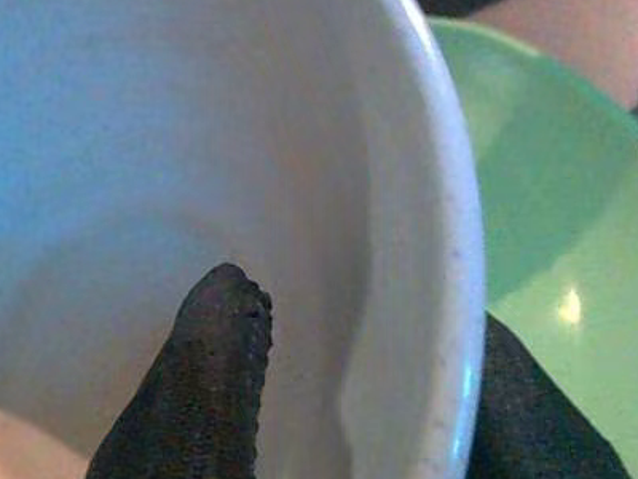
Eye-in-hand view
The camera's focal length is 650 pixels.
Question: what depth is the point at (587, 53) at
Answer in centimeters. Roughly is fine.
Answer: Looks like 18 centimeters.

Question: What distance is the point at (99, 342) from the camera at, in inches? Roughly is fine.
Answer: I'd estimate 5 inches.

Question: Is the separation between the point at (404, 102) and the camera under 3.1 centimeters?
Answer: no

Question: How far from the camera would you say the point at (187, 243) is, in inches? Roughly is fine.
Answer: That's 5 inches.

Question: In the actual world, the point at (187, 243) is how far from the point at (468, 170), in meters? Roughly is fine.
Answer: Best guess: 0.09 meters.

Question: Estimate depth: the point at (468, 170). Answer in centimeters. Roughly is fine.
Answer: The camera is 6 centimeters from the point at (468, 170).

